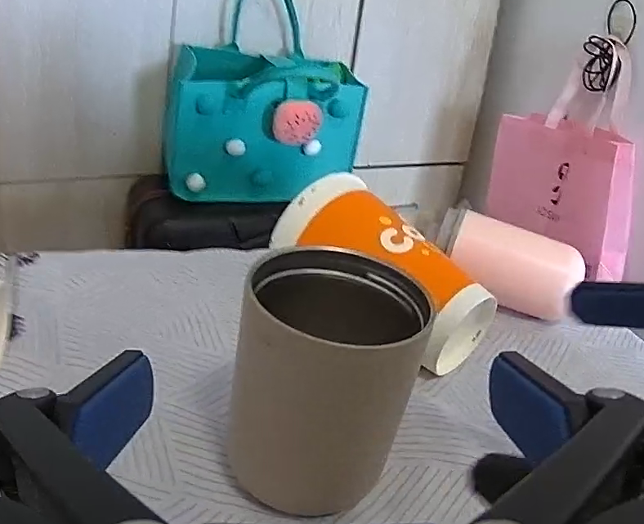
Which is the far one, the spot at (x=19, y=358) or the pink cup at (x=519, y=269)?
It's the pink cup at (x=519, y=269).
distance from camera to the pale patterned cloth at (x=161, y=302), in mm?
Approximately 390 millimetres.
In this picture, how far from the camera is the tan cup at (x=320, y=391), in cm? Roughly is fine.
The depth is 22 centimetres.
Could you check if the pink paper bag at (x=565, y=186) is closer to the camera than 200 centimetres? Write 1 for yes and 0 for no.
1
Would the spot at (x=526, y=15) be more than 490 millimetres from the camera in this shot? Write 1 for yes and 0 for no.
1
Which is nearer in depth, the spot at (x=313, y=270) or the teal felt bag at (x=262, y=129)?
The spot at (x=313, y=270), by the look of it.
